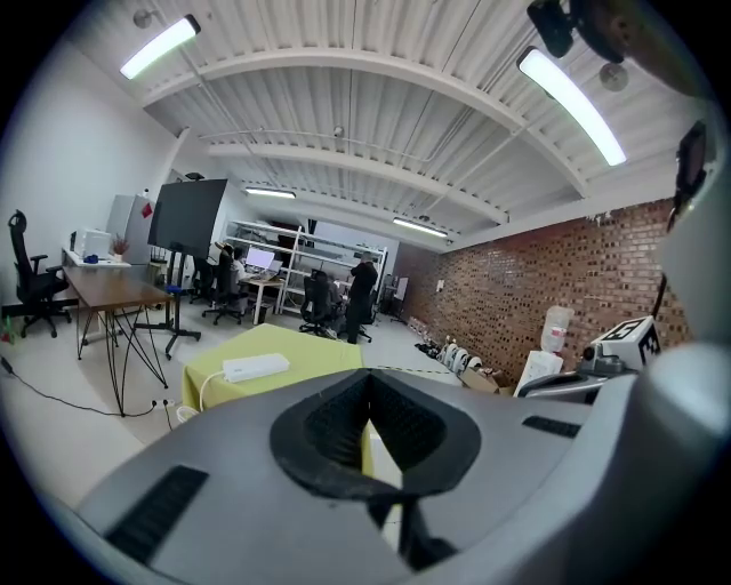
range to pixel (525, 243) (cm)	200
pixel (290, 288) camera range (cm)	359
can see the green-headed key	No.
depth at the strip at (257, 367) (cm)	47
